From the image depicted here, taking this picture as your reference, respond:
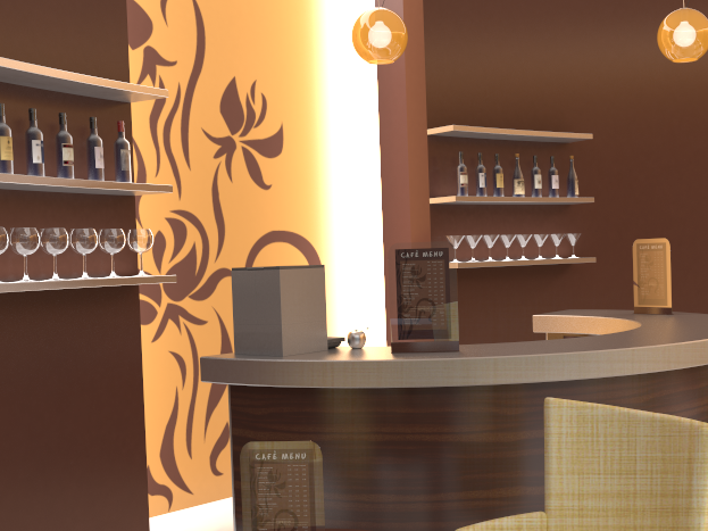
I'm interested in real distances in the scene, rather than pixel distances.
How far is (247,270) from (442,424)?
99 cm

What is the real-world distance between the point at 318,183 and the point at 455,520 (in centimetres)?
367

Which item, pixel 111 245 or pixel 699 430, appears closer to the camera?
pixel 699 430

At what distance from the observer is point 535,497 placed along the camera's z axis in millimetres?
3581

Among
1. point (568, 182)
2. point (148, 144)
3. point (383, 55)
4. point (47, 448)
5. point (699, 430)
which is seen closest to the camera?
point (699, 430)

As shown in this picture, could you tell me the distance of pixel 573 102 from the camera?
23.7 feet

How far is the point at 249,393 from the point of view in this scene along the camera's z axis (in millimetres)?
3867

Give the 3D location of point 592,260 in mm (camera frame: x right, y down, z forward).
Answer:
(1678, -33, 6985)

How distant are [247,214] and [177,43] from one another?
111cm

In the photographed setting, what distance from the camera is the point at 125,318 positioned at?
4.91 meters

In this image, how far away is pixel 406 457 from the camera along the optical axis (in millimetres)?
3598

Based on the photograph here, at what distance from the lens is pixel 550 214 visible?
7.13 m

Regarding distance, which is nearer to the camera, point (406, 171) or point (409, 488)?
point (409, 488)

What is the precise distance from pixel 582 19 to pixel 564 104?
647 mm

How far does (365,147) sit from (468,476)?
13.1 ft

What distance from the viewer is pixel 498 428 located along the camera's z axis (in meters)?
3.57

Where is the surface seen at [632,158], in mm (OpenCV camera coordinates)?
(2091, -805, 7456)

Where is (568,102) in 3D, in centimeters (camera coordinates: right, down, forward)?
(155, -118, 722)

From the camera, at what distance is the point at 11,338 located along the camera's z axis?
14.3ft

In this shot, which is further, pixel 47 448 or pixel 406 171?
pixel 406 171

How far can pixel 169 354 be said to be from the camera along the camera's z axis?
19.8 ft

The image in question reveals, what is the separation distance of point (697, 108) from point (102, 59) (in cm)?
475

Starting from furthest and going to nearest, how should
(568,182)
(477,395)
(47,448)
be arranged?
(568,182), (47,448), (477,395)
